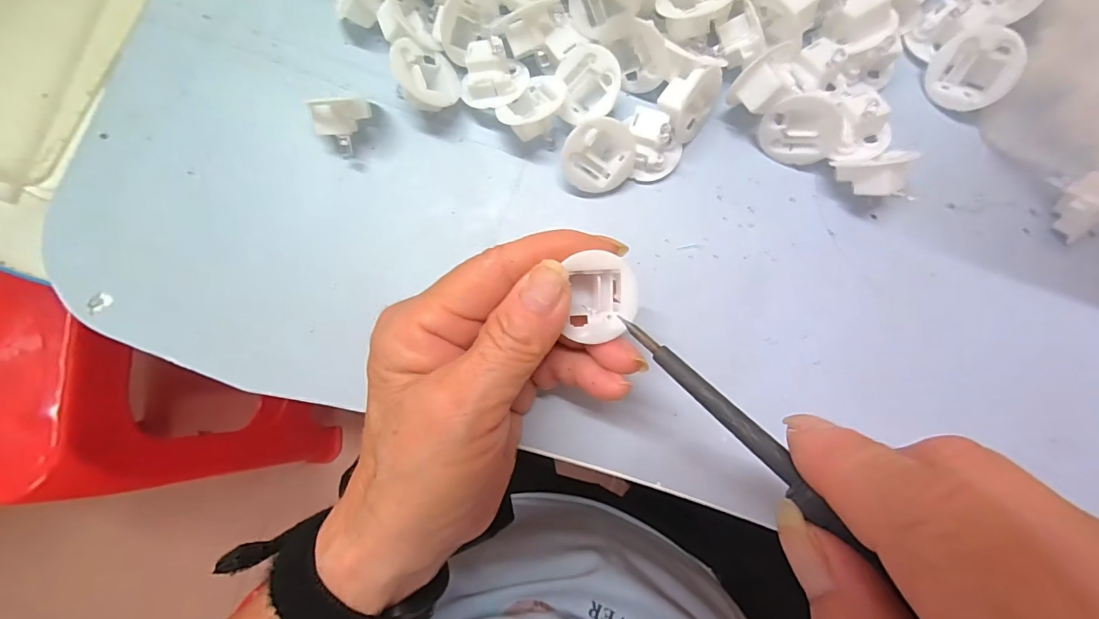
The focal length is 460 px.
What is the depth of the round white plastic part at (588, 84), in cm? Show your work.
Endpoints: (579, 43), (579, 124)
Physical size ≈ 3.6 cm
Size in pixels = 124 − 43 = 81 px
Distance from the camera = focal length × physical size / size in pixels = 460 × 3.6 / 81 = 20.4 cm
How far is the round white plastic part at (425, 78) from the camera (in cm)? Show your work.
Endpoints: (403, 37), (441, 109)
Physical size ≈ 3.7 cm
Size in pixels = √((441 − 403)² + (109 − 37)²) = 81 px
Distance from the camera = focal length × physical size / size in pixels = 460 × 3.7 / 81 = 21.0 cm
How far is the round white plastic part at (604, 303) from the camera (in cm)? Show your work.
Endpoints: (599, 250), (599, 344)
Physical size ≈ 3.3 cm
Size in pixels = 344 − 250 = 94 px
Distance from the camera = focal length × physical size / size in pixels = 460 × 3.3 / 94 = 16.1 cm
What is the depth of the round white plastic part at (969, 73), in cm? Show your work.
Endpoints: (926, 68), (1024, 68)
Physical size ≈ 4.4 cm
Size in pixels = 1024 − 926 = 98 px
Distance from the camera = focal length × physical size / size in pixels = 460 × 4.4 / 98 = 20.7 cm
